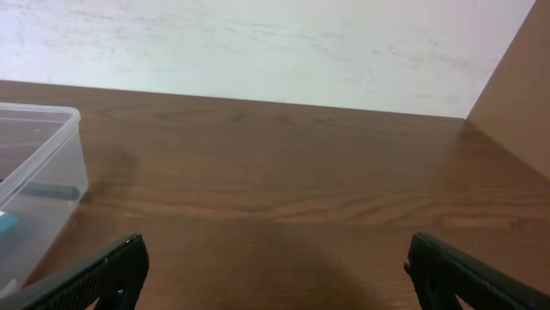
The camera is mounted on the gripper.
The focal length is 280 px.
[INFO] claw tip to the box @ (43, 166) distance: 23.9 centimeters
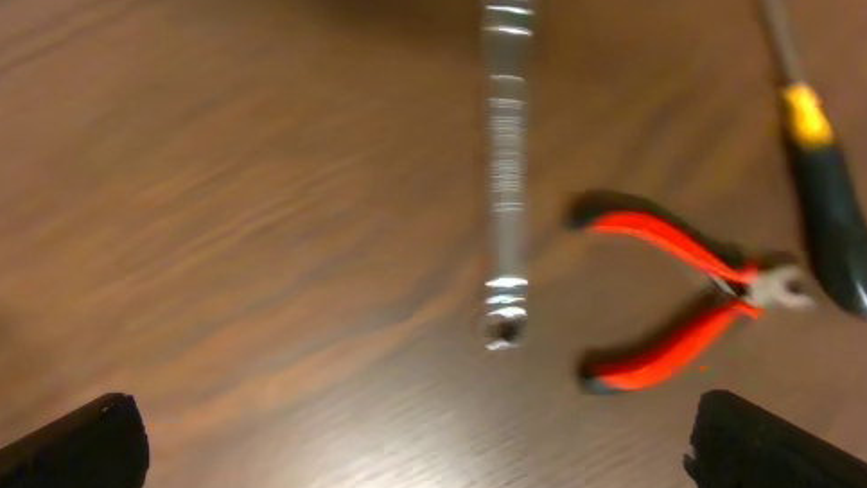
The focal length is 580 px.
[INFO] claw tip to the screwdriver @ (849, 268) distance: 24.3 centimeters
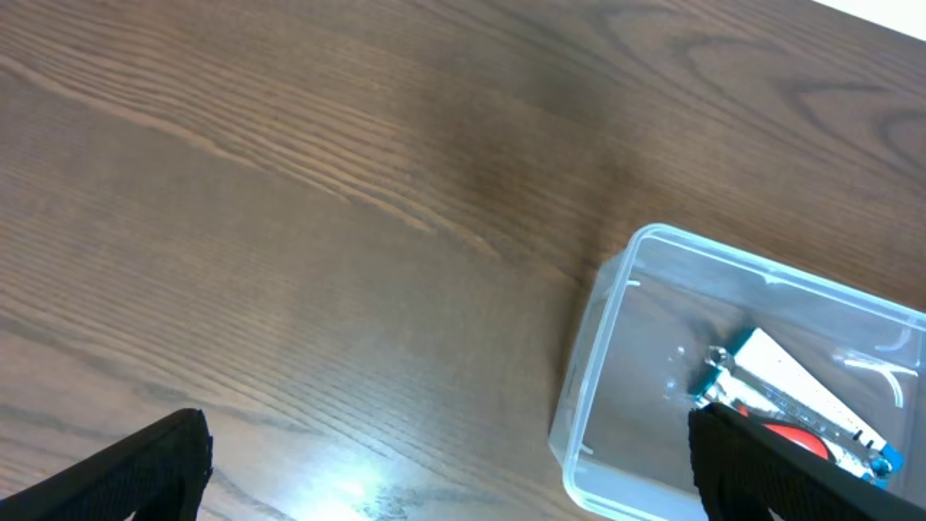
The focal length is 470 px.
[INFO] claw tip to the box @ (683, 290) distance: 35.6 centimeters
